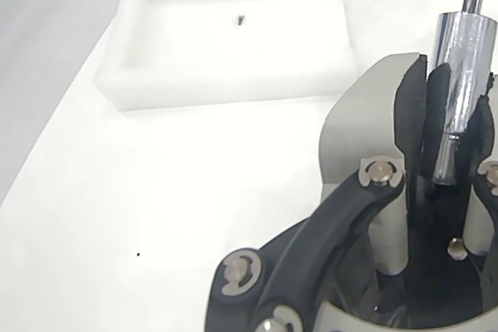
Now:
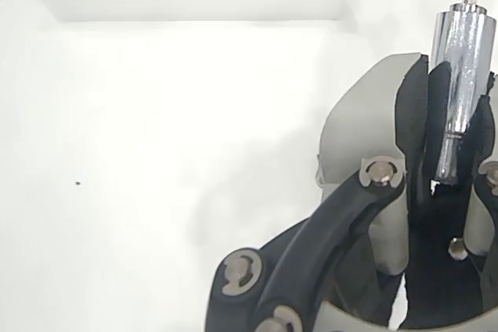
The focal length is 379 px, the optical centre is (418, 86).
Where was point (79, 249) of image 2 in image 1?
[141, 313]
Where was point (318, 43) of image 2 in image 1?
hidden
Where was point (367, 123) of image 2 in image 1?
moved
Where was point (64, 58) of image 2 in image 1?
[123, 143]
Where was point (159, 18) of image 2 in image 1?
[201, 103]
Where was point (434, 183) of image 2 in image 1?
moved
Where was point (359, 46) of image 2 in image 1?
hidden
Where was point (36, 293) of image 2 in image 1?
out of view
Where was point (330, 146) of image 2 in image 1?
on the gripper
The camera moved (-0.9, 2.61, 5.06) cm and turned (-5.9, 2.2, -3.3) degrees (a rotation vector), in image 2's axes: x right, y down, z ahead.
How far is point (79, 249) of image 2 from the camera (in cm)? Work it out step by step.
In image 1: (141, 313)
Lens distortion: too large to triangulate
Depth ≈ 24.9 cm
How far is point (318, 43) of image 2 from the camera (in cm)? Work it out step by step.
In image 1: hidden, so can't triangulate
Depth ≈ 37.4 cm
